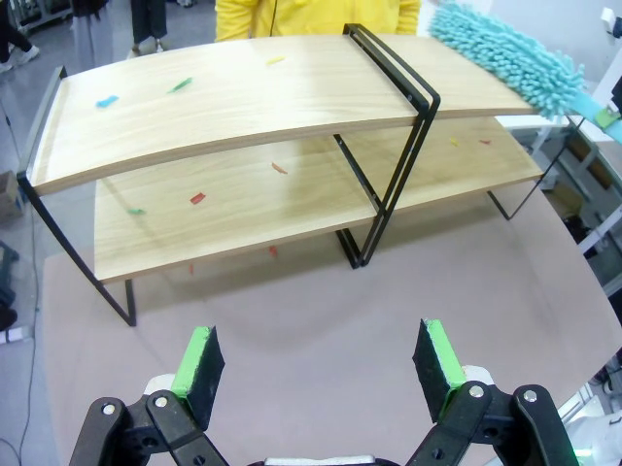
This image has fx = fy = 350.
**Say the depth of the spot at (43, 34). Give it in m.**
2.486 m.

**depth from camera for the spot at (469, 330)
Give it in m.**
0.587 m.

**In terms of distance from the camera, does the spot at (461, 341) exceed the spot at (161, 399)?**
Yes.

